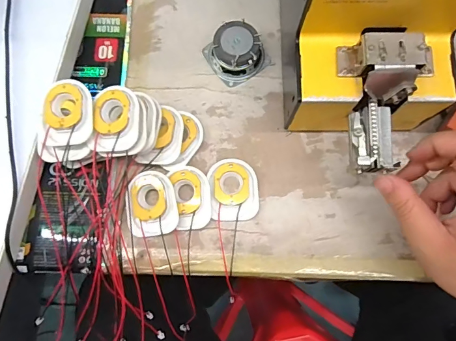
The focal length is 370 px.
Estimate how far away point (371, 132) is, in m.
0.289
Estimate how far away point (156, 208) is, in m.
0.332
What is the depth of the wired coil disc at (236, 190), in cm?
34.8
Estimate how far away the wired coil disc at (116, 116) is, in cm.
32.3
